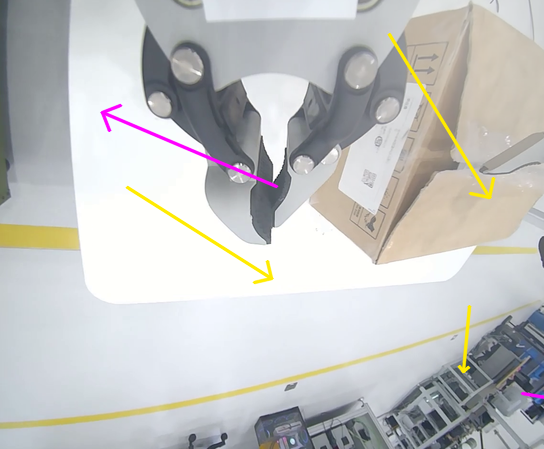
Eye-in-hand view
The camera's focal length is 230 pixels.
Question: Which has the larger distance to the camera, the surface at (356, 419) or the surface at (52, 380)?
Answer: The surface at (356, 419).

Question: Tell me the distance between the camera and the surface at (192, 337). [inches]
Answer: 53.9 inches.

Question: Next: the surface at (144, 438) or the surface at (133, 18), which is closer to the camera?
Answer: The surface at (133, 18).

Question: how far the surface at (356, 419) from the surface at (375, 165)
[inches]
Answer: 153.5 inches.

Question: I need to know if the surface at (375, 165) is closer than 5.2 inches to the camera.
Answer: No.

